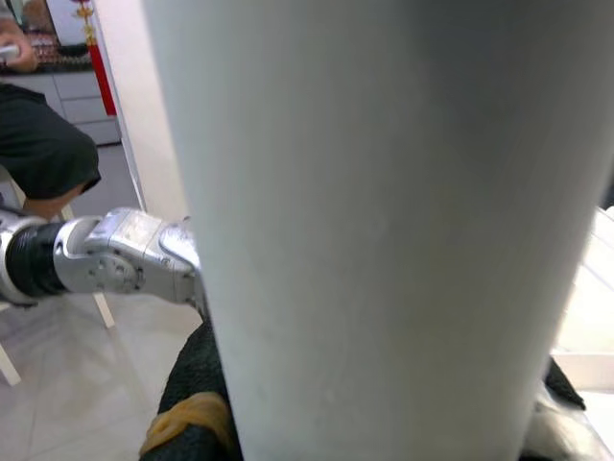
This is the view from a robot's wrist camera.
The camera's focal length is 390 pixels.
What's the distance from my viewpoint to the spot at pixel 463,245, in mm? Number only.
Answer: 46
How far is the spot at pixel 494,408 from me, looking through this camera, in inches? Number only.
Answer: 2.4
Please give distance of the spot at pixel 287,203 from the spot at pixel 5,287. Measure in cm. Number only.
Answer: 30.7
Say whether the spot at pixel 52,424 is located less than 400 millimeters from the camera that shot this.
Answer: No
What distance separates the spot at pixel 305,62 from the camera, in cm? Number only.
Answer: 4.0
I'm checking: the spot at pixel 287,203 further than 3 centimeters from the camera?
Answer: Yes
